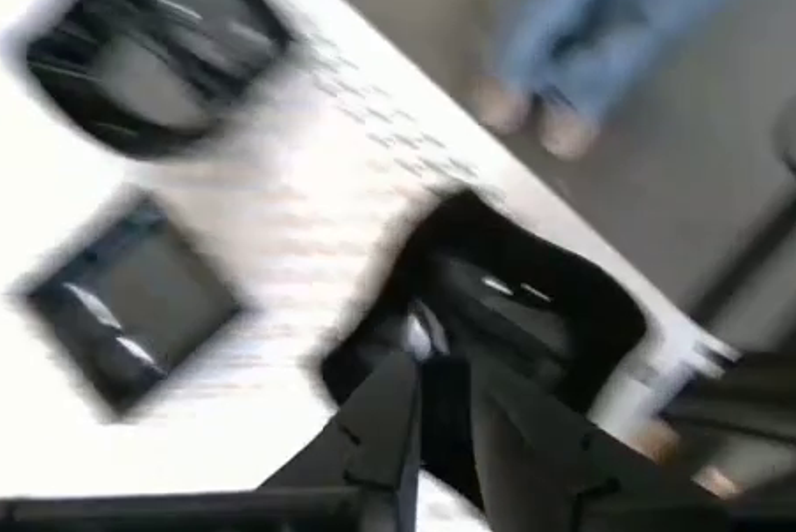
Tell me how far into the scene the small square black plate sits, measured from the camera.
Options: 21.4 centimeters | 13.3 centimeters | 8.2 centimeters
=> 21.4 centimeters
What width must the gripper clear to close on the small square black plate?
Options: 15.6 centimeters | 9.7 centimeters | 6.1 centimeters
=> 6.1 centimeters
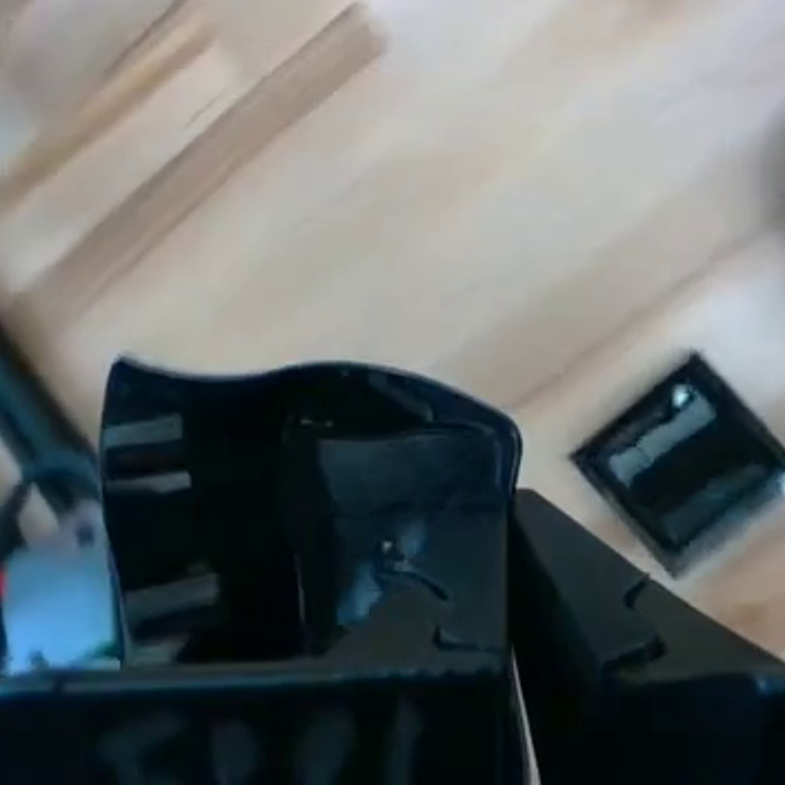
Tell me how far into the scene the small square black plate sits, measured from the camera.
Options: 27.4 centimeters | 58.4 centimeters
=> 27.4 centimeters
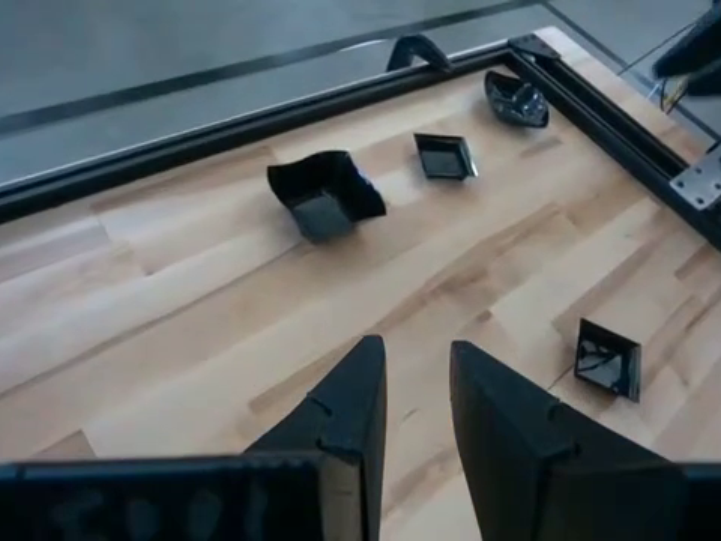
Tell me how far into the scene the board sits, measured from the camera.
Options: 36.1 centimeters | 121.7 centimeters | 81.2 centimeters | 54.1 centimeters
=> 36.1 centimeters
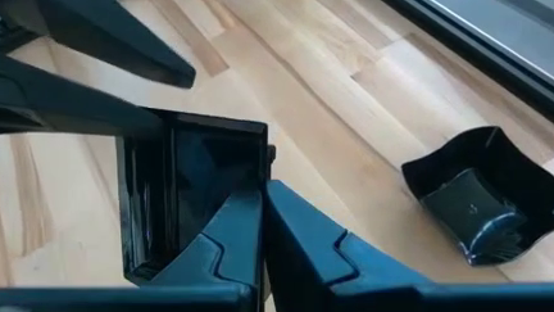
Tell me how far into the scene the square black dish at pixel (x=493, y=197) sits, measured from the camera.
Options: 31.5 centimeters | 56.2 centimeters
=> 31.5 centimeters
